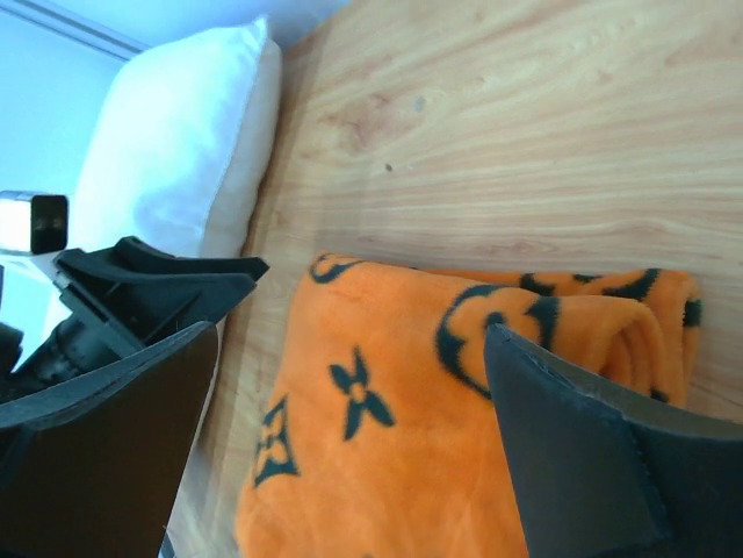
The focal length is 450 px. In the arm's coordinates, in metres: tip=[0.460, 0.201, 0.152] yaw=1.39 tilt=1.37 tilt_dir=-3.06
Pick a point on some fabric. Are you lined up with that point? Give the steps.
Fabric: pixel (380, 458)
Going straight down, the gripper lands at: (464, 358)
Error right in the picture: about -0.066 m
Error up in the picture: about -0.039 m
Picture right, in the arm's axes = (cos(yaw), sin(yaw)) = (cos(1.39), sin(1.39)) = (0.180, 0.984)
Picture up, in the arm's axes = (-sin(yaw), cos(yaw)) = (-0.984, 0.180)
Move = error right * picture right + error up * picture up = -0.066 * (0.180, 0.984) + (-0.039) * (-0.984, 0.180) = (0.026, -0.072) m
Goal = tip + move = (0.460, 0.201) + (0.026, -0.072) = (0.486, 0.129) m
Distance to move = sqrt(0.026^2 + (-0.072)^2) = 0.077 m
Lined up (within 0.02 m)? 0.077 >= 0.02, so no
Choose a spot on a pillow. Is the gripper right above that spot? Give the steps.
Pillow: pixel (179, 154)
Going straight down, the gripper lands at: (464, 358)
Error right in the picture: about -0.330 m
Error up in the picture: about 0.268 m
Picture right, in the arm's axes = (cos(yaw), sin(yaw)) = (cos(1.39), sin(1.39)) = (0.180, 0.984)
Picture up, in the arm's axes = (-sin(yaw), cos(yaw)) = (-0.984, 0.180)
Move = error right * picture right + error up * picture up = -0.330 * (0.180, 0.984) + 0.268 * (-0.984, 0.180) = (-0.323, -0.276) m
Goal = tip + move = (0.460, 0.201) + (-0.323, -0.276) = (0.137, -0.075) m
Distance to move = sqrt((-0.323)^2 + (-0.276)^2) = 0.425 m
Lined up (within 0.02 m)? 0.425 >= 0.02, so no
